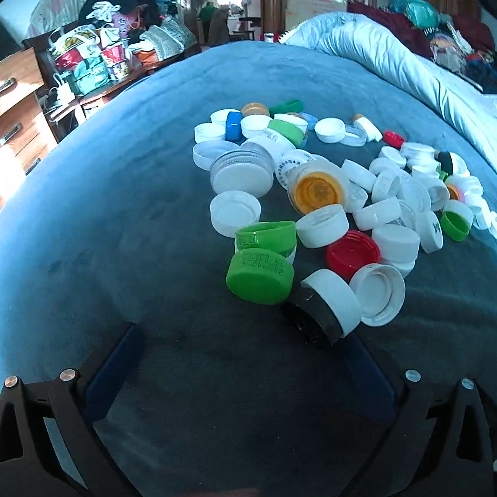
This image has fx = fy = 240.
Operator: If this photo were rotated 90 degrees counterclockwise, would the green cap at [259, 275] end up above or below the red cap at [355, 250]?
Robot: below
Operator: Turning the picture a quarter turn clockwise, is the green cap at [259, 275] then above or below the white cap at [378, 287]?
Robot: above
